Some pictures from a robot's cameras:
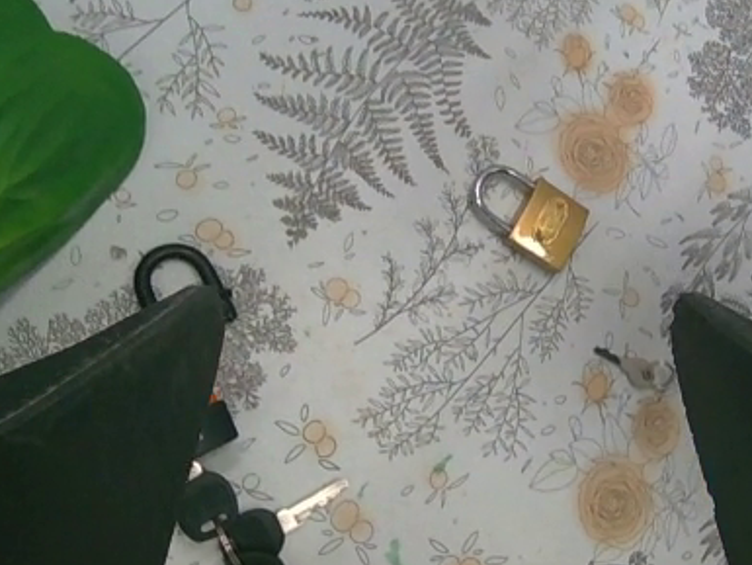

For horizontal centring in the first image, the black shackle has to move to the right.
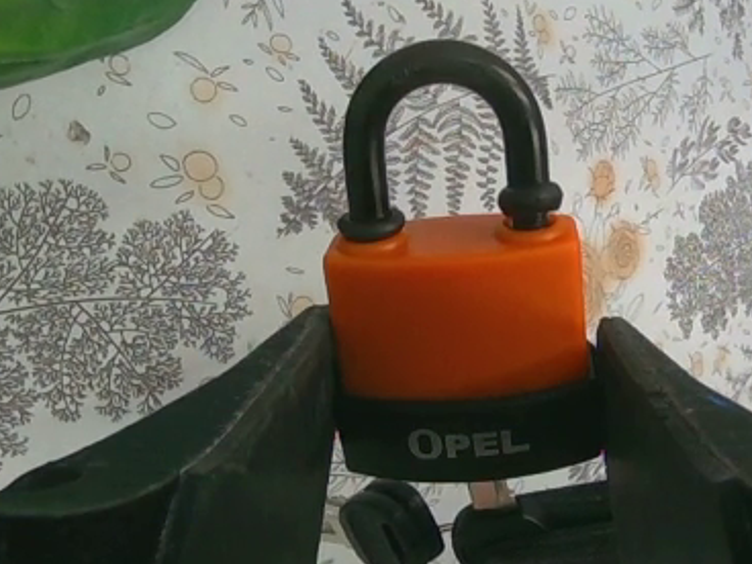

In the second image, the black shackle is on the right.
